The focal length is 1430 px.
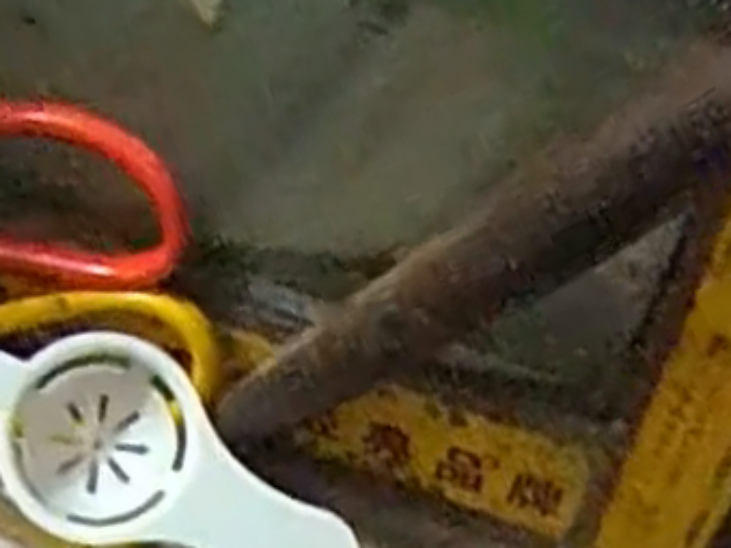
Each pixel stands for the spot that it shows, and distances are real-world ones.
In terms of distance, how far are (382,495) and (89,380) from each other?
0.09m

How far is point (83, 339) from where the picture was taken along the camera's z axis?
40.0cm

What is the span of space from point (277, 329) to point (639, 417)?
0.10 meters

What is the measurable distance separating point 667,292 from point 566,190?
41 mm

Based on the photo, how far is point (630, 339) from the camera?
0.36 metres

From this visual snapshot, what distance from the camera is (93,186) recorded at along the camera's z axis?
0.39 meters

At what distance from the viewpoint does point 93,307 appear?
40.3 centimetres

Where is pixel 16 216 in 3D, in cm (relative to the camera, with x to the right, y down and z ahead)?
(-9.7, -1.6, 39.2)

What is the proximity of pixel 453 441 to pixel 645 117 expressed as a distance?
0.444 ft

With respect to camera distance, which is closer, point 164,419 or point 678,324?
point 678,324

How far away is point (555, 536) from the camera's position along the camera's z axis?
0.41 metres

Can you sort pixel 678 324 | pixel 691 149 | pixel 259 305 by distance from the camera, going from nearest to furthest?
pixel 691 149 → pixel 678 324 → pixel 259 305

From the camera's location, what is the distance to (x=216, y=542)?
15.59 inches

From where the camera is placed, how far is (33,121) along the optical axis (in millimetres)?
374

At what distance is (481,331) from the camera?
37.0 cm

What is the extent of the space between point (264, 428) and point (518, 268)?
107 mm

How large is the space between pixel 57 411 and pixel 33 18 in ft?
0.39

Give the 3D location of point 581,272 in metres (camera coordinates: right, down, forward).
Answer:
(0.051, 0.000, 0.344)

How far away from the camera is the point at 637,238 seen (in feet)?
1.08

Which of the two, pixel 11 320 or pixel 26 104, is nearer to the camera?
pixel 26 104

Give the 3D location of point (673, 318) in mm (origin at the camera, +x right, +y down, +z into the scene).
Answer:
(73, 11, 347)

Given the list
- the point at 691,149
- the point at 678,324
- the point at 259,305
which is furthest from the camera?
the point at 259,305

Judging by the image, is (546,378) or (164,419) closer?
(546,378)
